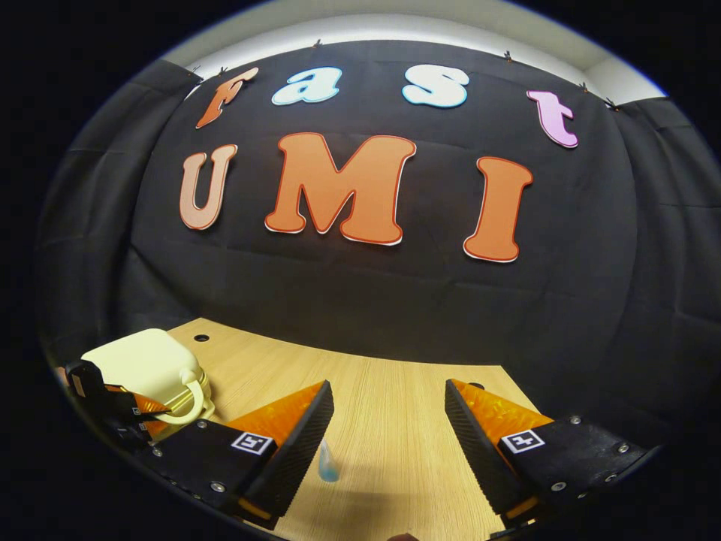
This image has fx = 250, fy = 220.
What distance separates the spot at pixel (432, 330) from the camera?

607 millimeters

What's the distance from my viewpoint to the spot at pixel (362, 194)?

537 millimeters

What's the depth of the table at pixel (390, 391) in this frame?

508 millimeters

